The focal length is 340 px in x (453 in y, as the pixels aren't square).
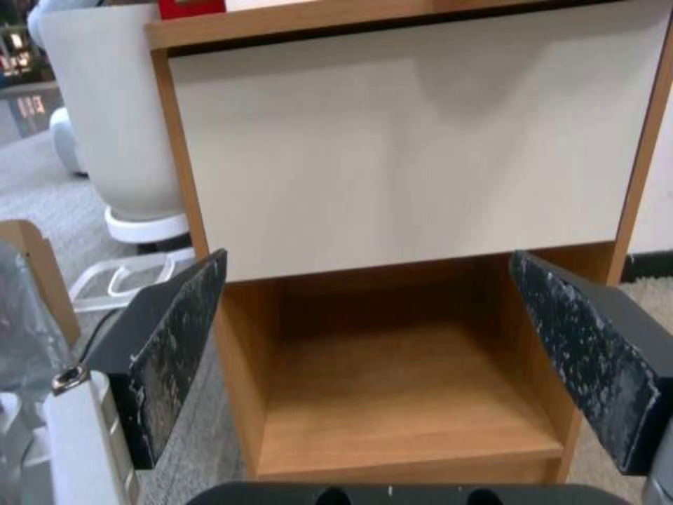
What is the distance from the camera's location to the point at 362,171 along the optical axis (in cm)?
27.2

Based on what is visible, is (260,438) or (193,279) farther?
(260,438)

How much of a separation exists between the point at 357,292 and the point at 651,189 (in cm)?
60.3

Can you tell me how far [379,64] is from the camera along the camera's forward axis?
243 millimetres

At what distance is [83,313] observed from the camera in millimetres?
816

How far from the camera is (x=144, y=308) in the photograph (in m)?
0.090

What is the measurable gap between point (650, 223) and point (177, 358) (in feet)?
3.018

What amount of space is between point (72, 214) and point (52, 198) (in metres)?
0.296

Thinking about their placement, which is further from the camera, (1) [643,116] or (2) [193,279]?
(1) [643,116]

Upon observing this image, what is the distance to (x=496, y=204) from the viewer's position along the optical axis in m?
0.287

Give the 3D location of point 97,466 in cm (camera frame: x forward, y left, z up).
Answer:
(5.9, 4.1, -2.8)

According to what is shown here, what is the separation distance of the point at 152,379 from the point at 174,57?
21.6 cm

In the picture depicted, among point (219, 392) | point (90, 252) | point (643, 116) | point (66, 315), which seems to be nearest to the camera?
point (643, 116)

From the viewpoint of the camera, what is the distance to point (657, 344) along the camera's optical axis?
74 mm

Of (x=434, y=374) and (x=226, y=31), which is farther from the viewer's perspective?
(x=434, y=374)

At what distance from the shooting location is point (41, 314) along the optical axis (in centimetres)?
60.7

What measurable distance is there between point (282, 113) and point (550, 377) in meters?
0.403

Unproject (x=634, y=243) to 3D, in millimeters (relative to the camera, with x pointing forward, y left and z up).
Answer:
(713, -632, 11)

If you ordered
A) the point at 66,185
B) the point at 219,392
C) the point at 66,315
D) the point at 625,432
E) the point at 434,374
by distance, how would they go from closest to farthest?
the point at 625,432 < the point at 434,374 < the point at 219,392 < the point at 66,315 < the point at 66,185

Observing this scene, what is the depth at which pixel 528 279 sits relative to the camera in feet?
0.368

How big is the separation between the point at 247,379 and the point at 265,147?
228 mm

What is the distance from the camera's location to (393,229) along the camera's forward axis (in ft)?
0.969

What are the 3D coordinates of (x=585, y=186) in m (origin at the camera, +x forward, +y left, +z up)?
(0.281, -0.207, 0.040)
